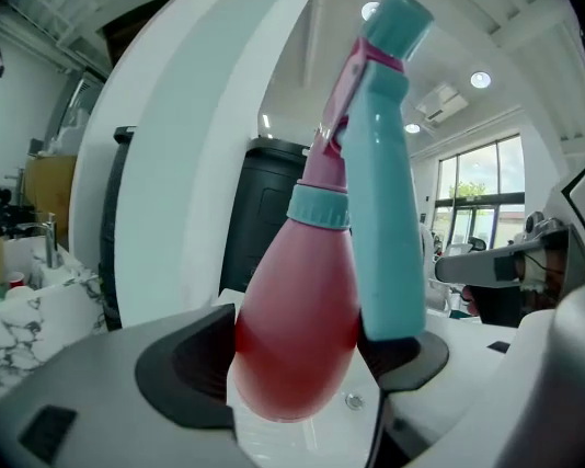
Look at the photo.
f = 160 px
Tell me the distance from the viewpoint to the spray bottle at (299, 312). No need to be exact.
Roughly 8 cm.
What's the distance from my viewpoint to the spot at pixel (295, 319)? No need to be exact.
That's 8 cm.
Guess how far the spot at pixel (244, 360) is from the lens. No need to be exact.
Its depth is about 9 cm.
